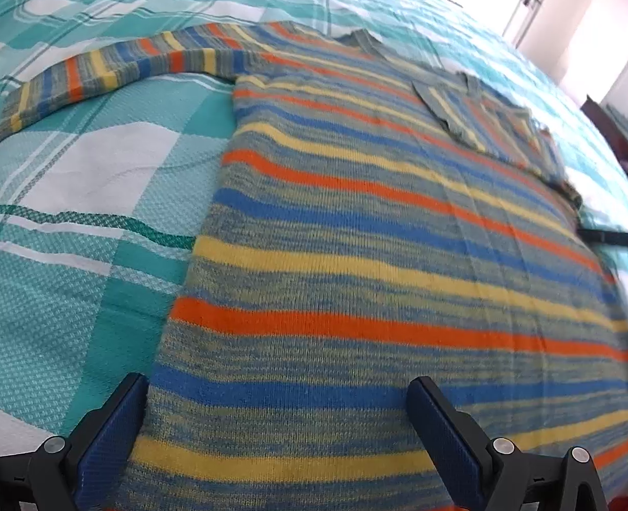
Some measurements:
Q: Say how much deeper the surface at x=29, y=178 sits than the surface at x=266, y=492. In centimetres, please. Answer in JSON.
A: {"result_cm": 4.4}
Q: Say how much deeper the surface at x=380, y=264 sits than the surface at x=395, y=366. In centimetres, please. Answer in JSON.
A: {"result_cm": 2.4}
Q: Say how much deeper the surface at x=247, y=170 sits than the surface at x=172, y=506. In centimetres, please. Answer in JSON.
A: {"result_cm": 8.1}
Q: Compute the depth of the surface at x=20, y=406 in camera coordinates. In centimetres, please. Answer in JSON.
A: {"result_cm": 6.1}
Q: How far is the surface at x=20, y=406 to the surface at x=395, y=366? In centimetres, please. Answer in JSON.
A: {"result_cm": 13.9}
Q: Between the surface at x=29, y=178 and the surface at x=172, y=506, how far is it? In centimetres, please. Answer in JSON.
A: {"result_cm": 18.0}
